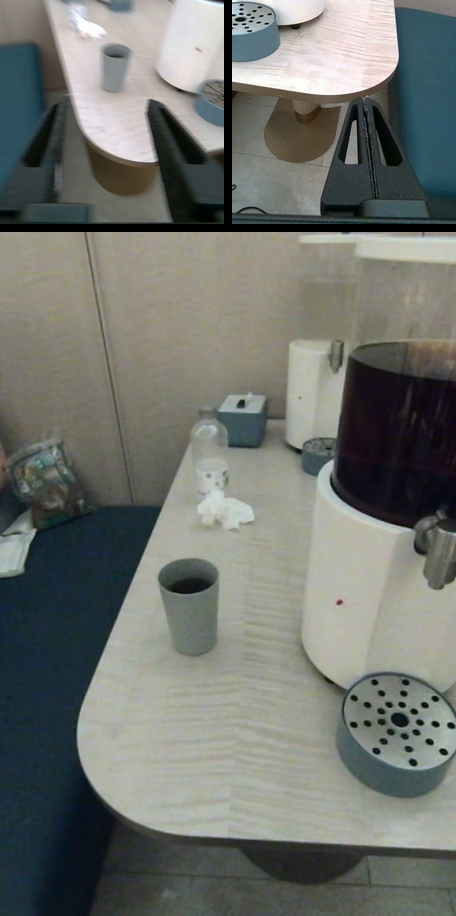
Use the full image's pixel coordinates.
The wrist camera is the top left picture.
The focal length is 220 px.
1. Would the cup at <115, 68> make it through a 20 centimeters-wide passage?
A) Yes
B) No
A
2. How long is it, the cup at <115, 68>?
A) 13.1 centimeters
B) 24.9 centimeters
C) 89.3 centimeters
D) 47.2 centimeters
A
